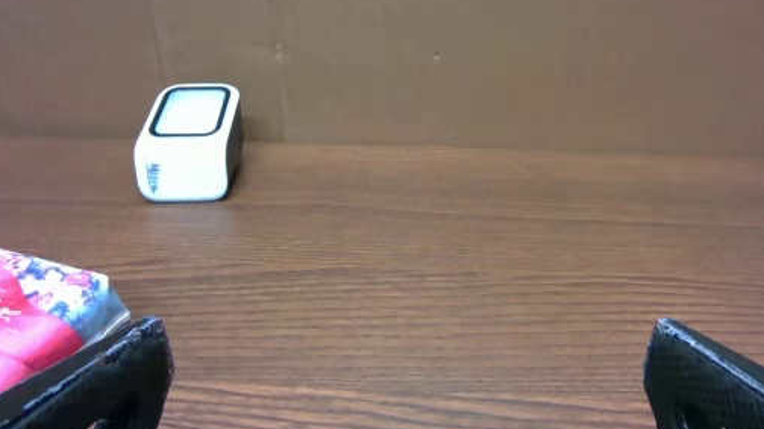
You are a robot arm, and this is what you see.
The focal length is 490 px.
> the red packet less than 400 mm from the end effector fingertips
yes
